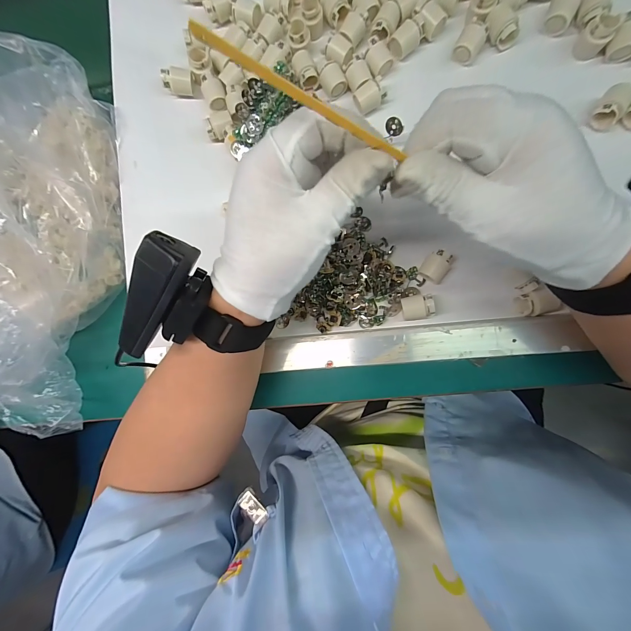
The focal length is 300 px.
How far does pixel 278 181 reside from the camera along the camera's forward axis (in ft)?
0.487

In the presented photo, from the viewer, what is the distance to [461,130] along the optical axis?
13.3cm

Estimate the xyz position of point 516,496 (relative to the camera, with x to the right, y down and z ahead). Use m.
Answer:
(0.126, 0.114, 0.186)

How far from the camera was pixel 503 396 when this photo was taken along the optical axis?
1.296 ft

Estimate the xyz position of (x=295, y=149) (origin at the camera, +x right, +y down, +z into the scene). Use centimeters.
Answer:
(-1.0, -8.2, 14.5)

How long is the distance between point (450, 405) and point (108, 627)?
0.309 m

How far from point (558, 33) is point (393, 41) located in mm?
137

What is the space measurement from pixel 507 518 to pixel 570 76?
35.7cm

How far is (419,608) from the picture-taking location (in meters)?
0.159

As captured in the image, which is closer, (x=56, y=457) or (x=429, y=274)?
(x=429, y=274)

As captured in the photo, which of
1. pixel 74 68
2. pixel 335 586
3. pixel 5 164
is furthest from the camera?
pixel 74 68

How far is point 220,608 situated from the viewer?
16.7 cm

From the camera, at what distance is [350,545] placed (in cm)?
17.9

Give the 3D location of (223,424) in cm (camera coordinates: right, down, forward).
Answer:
(-7.4, 8.7, 23.8)

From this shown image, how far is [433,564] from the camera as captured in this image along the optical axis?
17.0 centimetres

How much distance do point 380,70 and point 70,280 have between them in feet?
1.119

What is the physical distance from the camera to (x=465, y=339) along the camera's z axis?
0.244 metres

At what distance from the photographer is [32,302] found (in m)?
0.246

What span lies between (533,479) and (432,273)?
0.161 meters

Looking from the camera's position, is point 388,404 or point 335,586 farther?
point 388,404

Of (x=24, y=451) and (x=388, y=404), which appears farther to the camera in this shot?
(x=24, y=451)

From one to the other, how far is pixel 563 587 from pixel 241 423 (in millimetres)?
219

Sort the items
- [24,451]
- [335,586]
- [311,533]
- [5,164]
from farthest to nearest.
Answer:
1. [24,451]
2. [5,164]
3. [311,533]
4. [335,586]
